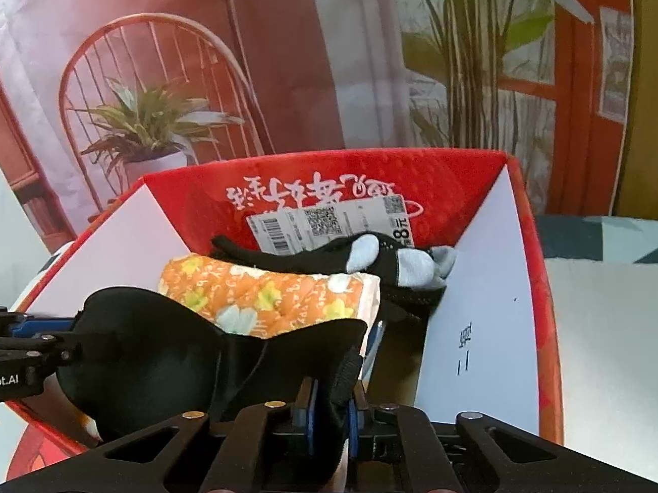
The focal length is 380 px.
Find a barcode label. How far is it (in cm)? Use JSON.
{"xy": [323, 220], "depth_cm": 28.5}
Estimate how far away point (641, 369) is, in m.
0.216
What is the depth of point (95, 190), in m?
0.648
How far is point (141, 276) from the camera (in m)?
0.305
